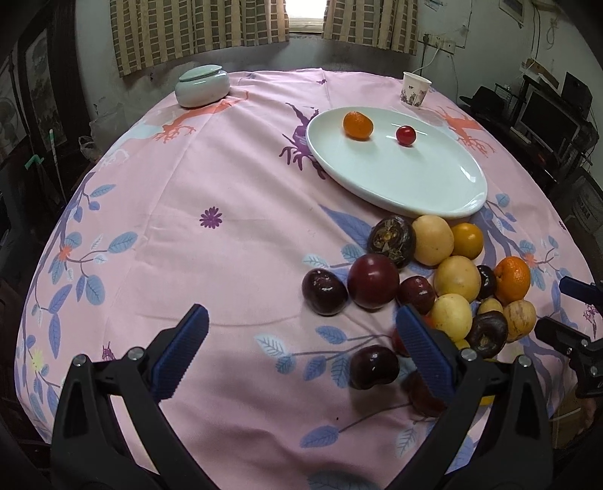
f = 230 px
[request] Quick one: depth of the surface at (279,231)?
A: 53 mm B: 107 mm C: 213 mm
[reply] C
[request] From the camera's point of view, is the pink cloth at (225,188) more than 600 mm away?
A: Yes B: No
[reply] B
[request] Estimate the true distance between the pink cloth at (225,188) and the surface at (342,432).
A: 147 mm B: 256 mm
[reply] B
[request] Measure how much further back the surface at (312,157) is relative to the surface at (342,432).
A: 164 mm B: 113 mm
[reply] A
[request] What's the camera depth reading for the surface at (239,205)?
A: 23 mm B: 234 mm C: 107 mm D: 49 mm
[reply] B
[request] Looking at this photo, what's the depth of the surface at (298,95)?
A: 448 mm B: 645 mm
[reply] A
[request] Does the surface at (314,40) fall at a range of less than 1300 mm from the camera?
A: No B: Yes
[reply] B
